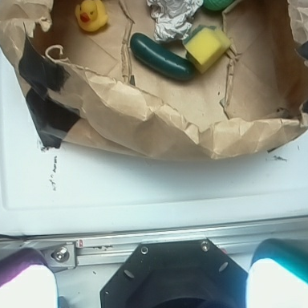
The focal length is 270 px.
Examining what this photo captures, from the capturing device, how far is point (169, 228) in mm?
273

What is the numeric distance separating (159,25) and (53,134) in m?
0.16

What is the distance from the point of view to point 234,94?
0.934 feet

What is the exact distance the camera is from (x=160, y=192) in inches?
10.82

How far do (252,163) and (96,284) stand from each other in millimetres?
207

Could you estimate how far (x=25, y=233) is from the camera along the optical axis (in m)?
0.27

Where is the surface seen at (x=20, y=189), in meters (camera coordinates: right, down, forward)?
(-0.144, 0.038, 0.276)

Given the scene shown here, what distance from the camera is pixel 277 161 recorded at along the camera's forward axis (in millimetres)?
279

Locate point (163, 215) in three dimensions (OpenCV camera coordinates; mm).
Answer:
(11, 63, 272)

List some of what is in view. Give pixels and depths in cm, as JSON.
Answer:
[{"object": "pickle", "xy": [160, 57], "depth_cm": 27.2}, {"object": "paper basket", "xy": [141, 119], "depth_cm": 18.4}]

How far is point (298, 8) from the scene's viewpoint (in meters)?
0.19

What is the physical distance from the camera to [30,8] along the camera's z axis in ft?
0.66

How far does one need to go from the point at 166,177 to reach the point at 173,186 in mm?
12

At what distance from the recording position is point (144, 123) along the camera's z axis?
0.19m

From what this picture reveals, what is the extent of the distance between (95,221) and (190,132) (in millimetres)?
148
